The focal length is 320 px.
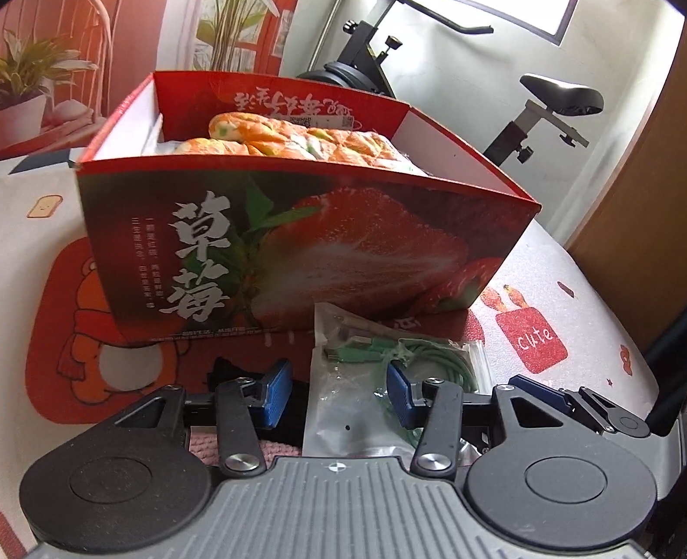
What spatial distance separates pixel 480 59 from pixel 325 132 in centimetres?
104.5

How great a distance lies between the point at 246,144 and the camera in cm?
23.3

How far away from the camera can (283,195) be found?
0.15 meters

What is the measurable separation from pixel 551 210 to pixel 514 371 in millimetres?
1012

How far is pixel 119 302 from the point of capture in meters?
0.15

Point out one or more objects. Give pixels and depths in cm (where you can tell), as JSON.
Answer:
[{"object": "strawberry box", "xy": [300, 247], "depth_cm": 17.6}, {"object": "window", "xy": [513, 11]}]

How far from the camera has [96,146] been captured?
11.4 cm

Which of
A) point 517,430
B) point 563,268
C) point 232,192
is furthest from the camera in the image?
point 563,268

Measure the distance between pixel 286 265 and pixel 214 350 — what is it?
0.08m

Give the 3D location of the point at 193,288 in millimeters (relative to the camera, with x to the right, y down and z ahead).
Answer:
(-84, 4, 169)

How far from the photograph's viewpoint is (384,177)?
0.16m

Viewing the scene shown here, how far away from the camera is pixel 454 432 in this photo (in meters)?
0.07

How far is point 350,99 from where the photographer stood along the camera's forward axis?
339 mm

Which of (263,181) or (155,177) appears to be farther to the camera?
(263,181)

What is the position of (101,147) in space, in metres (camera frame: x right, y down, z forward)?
(-0.120, -0.067, 0.119)

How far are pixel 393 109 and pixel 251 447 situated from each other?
1.310ft

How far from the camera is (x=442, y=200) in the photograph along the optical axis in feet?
0.61

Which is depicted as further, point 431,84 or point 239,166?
point 431,84
